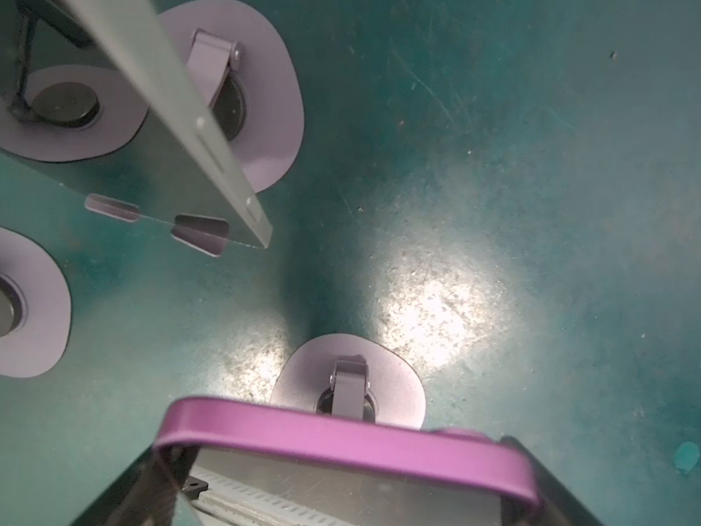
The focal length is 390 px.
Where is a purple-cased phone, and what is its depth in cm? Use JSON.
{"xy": [461, 459], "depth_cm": 6.5}
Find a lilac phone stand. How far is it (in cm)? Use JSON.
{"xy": [340, 364], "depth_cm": 20.8}
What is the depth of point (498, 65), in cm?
17.2
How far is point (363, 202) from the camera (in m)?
0.189
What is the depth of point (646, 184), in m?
0.180
